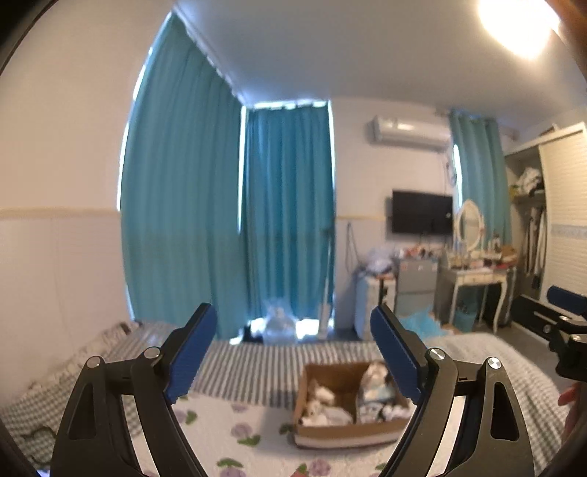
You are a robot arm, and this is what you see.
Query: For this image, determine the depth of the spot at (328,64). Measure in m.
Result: About 1.44 meters.
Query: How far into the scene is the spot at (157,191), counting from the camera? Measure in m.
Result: 1.00 meters from the camera.
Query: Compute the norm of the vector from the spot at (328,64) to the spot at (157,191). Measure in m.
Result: approx 1.68 meters
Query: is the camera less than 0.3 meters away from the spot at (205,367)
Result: No
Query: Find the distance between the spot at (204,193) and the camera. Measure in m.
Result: The spot at (204,193) sits about 1.50 meters away.
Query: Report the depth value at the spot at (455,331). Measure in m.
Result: Close to 1.45 meters.
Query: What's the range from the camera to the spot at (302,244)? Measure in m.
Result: 2.27 meters.
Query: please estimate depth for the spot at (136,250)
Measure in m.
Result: The spot at (136,250) sits about 0.86 meters away.
